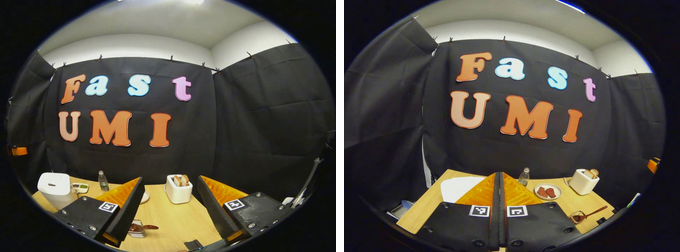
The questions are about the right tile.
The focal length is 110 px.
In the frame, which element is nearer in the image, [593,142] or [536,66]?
[536,66]

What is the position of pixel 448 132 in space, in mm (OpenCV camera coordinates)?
(-491, 53, 767)

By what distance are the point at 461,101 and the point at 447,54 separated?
541 mm

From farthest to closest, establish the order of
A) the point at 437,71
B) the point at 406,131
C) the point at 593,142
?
1. the point at 593,142
2. the point at 437,71
3. the point at 406,131

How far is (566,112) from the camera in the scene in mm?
782

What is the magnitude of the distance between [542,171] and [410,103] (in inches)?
46.59

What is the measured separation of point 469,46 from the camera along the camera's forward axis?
26.26 inches

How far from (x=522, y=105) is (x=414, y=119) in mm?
823

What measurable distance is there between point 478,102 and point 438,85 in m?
0.40

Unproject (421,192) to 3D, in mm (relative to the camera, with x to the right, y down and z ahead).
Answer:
(-901, 796, 657)

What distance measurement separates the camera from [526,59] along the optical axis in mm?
707

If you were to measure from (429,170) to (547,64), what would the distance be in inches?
60.23

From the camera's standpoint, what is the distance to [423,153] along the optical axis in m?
0.76

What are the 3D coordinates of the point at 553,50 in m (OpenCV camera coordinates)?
(0.392, -0.744, 0.713)

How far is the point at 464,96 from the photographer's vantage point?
2.310 ft

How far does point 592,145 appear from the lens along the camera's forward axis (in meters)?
0.86

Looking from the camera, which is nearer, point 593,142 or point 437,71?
point 437,71

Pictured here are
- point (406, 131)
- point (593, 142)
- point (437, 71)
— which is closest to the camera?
point (406, 131)

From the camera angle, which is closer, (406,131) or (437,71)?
(406,131)

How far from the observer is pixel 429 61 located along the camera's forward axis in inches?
24.33

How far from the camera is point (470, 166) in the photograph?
0.77 m

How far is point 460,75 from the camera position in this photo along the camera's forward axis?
689 mm

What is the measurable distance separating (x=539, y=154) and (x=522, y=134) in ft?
0.72
